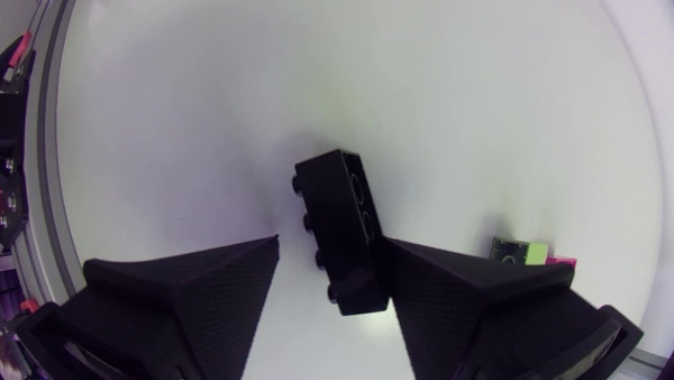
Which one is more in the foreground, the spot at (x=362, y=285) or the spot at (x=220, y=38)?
spot at (x=362, y=285)
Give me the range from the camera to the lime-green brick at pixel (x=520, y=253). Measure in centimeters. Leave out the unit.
10.5
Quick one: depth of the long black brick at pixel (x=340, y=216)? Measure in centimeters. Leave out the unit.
10.6
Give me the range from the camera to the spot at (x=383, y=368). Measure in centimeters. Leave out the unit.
12.3
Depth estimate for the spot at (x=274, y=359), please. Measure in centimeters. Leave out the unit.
11.8
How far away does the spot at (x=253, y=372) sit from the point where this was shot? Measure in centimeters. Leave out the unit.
11.7
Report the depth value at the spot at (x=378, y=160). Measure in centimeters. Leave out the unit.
12.6
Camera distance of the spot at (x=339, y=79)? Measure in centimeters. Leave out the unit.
12.5
